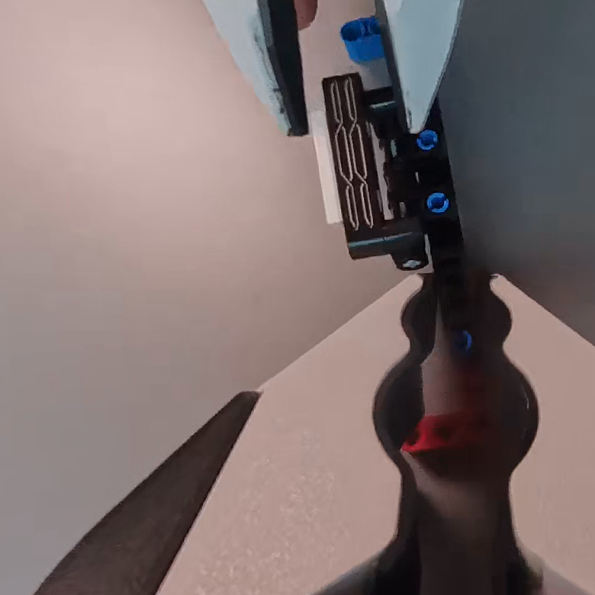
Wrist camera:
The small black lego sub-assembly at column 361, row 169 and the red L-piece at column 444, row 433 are 6.2 cm apart.
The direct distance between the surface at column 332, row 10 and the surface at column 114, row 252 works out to 9.4 cm.
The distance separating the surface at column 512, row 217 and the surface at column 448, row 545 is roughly 8.3 cm.
